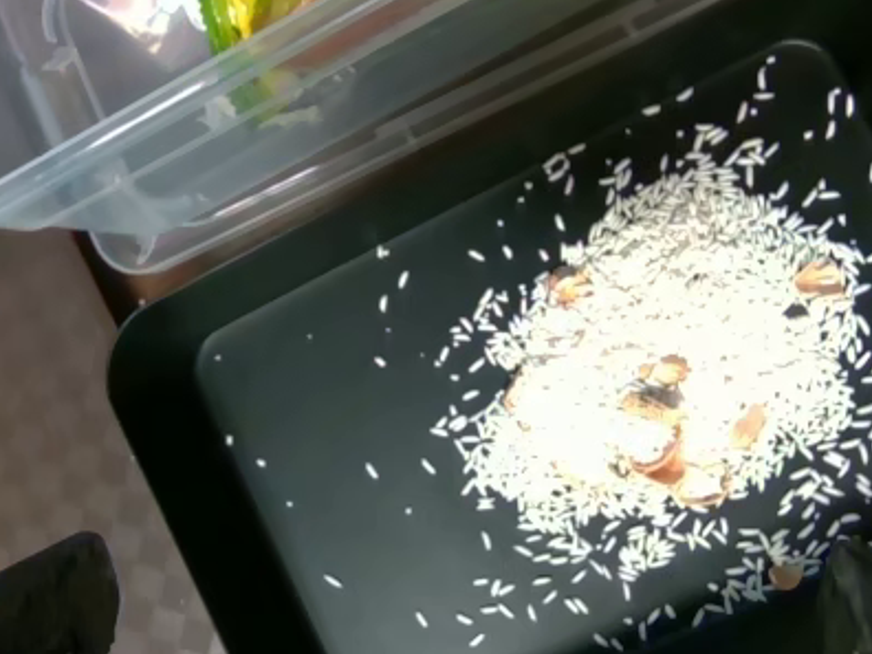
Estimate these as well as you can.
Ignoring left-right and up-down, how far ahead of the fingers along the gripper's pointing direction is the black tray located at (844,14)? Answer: roughly 16.6 cm
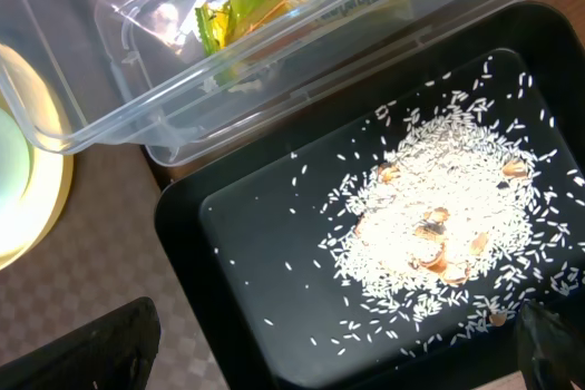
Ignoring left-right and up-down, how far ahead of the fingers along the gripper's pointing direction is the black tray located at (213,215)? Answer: roughly 16.4 cm
